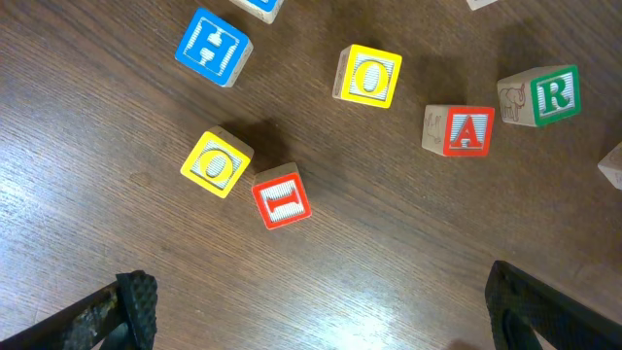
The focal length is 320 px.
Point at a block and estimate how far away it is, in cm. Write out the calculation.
Pixel: (367, 68)
Edge pixels: (360, 103), (373, 49)
Size in pixels = sqrt((373 - 360)**2 + (103 - 49)**2) = 56 px
True size ~ 3.0 cm
Depth = focal length * true size / size in pixels = 320 * 3.0 / 56 = 17.1 cm
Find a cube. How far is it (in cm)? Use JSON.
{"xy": [538, 92], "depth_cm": 18.8}
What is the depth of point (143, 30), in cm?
18.8
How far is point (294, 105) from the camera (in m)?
0.207
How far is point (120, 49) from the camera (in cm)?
18.9
